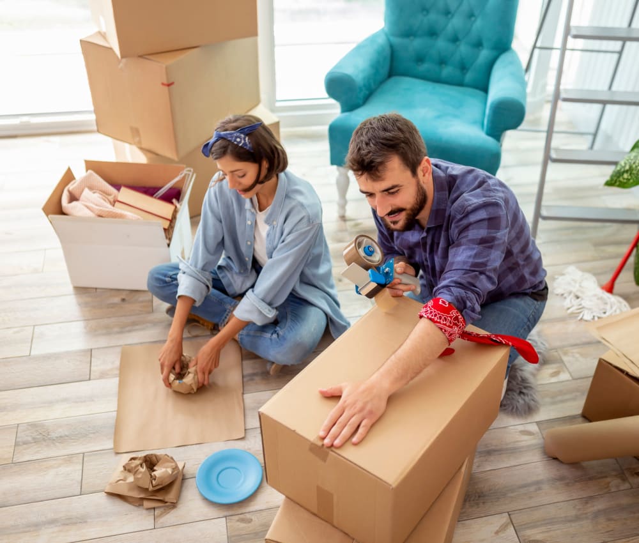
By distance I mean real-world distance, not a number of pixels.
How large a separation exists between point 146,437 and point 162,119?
117 cm

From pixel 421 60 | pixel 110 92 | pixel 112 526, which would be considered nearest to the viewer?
pixel 112 526

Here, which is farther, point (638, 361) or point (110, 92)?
point (110, 92)

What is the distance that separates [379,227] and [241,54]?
121 cm

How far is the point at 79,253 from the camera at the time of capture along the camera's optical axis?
2.30 meters

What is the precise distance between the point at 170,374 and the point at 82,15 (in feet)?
7.20

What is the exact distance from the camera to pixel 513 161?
323cm

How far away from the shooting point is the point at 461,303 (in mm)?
1353

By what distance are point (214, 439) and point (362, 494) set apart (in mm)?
785

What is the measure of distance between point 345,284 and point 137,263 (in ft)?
2.52

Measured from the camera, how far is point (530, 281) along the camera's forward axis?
1812mm

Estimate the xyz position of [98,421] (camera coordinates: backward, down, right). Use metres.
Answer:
(-1.92, 0.44, -0.65)

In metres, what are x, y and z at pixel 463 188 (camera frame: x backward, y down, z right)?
(-1.55, -0.20, 0.35)

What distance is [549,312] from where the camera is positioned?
2.34 metres

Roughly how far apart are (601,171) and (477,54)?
2.95 feet

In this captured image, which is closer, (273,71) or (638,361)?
(638,361)

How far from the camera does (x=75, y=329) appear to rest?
7.35 feet

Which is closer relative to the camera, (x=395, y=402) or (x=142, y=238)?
(x=395, y=402)

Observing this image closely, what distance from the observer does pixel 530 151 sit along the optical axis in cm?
331

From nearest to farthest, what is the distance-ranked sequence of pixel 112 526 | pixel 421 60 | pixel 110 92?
pixel 112 526 < pixel 110 92 < pixel 421 60

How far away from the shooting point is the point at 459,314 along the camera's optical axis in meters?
1.32

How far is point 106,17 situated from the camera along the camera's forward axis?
2.27m

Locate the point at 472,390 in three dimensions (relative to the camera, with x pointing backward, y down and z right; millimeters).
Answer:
(-1264, 232, 298)
